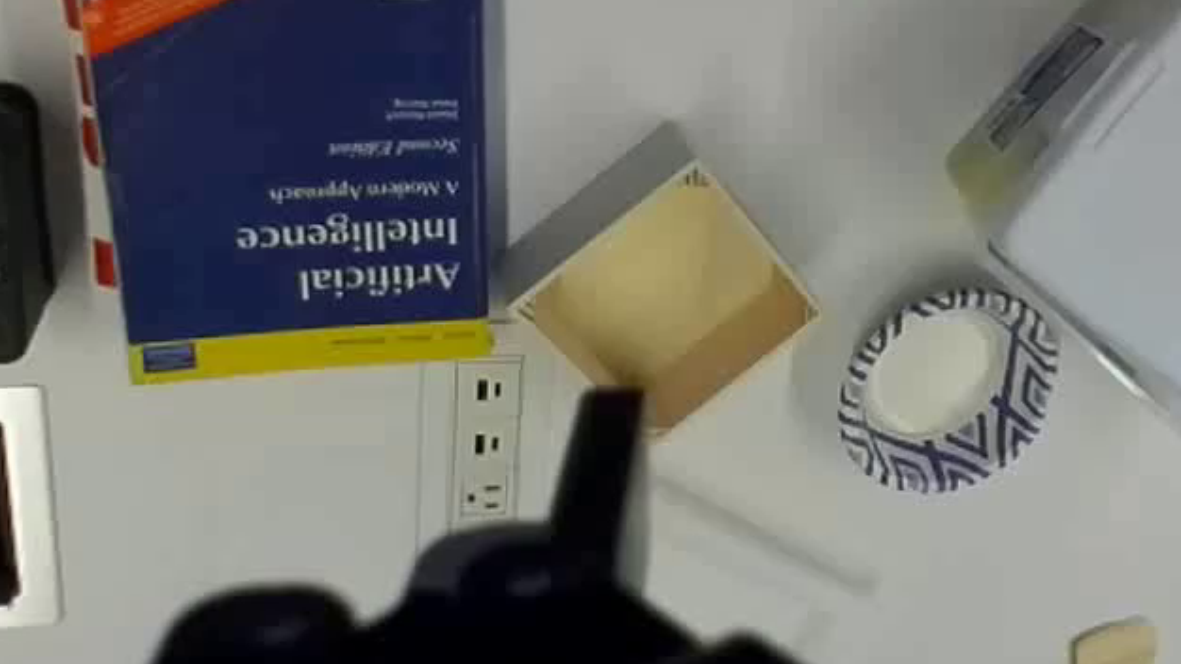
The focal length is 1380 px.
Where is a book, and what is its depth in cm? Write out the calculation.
Location: (272, 12)
Opposite edges: (83, 136), (487, 120)
Apparent size = sqrt((487 - 83)^2 + (136 - 120)^2) = 404 px
True size: about 19.3 cm
Distance = focal length * true size / apparent size = 1380 * 19.3 / 404 = 65.9 cm
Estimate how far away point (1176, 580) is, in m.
1.086
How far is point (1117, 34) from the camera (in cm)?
77.6
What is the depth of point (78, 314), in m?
0.752
